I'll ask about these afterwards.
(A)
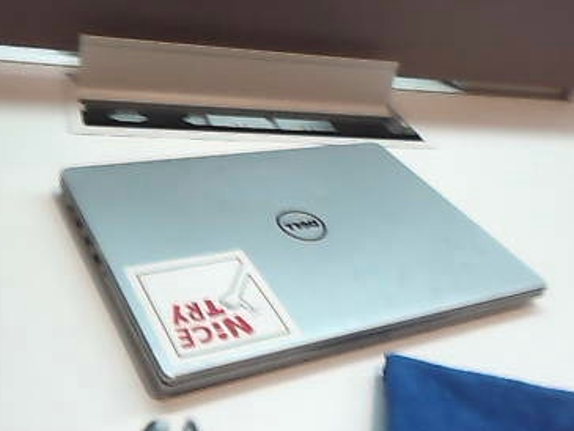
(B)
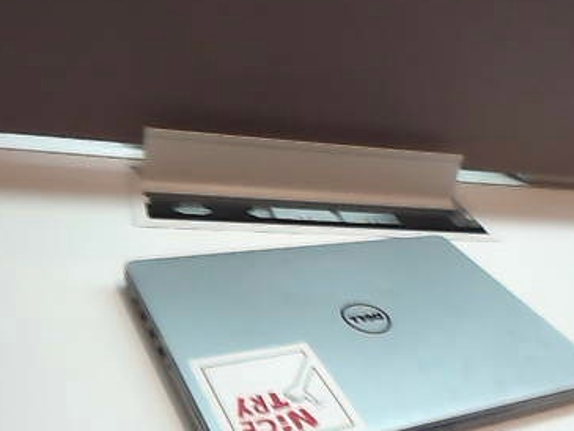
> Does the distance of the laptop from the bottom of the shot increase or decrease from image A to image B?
decrease
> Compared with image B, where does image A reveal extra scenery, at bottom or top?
bottom
